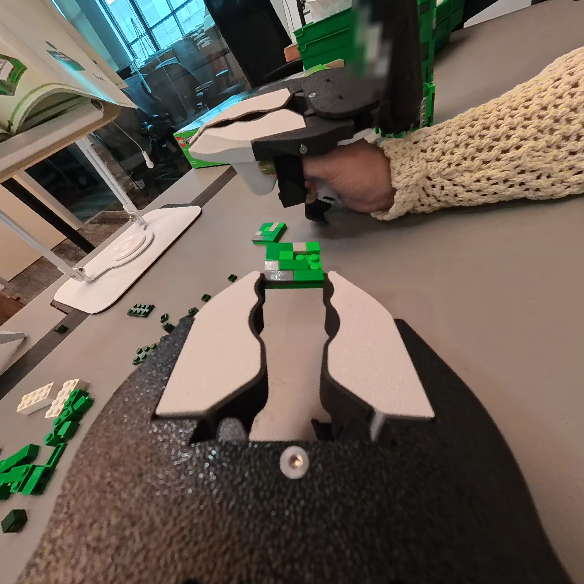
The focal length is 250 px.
Say which is nearer to the lens: the surface at (353, 519) or the surface at (187, 384). The surface at (353, 519).
Say which is nearer to the lens: the surface at (265, 63) or the surface at (310, 418). The surface at (310, 418).
Say which is nearer to the lens: the surface at (68, 309) or the surface at (493, 358). The surface at (493, 358).
Guess how far the surface at (88, 248) is from the lens. 50 inches.
How much distance lies between the surface at (187, 384) and the surface at (68, 309), point to point? 15 inches.
If you measured straight from the surface at (88, 248) to the surface at (265, 63) with a ruler, what would you get? 51 inches.
